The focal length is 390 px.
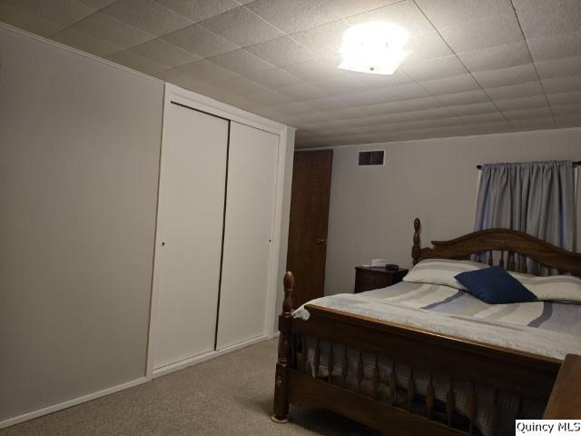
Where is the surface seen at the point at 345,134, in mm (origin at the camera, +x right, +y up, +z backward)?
(590, 892, -4145)

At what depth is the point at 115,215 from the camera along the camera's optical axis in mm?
2562

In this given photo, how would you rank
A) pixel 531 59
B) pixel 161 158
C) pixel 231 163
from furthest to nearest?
pixel 231 163 > pixel 161 158 > pixel 531 59

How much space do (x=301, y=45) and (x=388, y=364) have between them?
68.2 inches

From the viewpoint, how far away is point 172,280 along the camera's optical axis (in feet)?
9.84

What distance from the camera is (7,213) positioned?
2.09 meters

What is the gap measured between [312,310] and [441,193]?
245 cm

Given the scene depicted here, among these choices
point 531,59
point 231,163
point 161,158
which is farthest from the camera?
point 231,163

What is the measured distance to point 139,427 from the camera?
2.20 meters

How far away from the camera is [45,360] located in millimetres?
2258

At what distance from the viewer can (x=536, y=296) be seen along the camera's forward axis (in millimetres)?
2980

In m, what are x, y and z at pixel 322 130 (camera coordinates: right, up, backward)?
(0.33, 0.90, -3.98)

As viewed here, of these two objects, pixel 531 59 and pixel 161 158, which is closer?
pixel 531 59

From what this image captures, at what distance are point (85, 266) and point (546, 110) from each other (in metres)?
3.42

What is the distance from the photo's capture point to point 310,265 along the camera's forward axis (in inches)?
194

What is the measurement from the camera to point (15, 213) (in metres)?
2.12

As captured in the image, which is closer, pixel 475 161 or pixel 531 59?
pixel 531 59

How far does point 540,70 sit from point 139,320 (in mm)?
2985

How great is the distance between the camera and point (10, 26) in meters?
2.03

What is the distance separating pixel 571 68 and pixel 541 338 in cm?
146

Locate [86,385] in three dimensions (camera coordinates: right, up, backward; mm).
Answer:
(-1299, -1068, -2461)

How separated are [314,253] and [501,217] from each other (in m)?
2.15

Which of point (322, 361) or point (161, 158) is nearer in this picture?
point (322, 361)
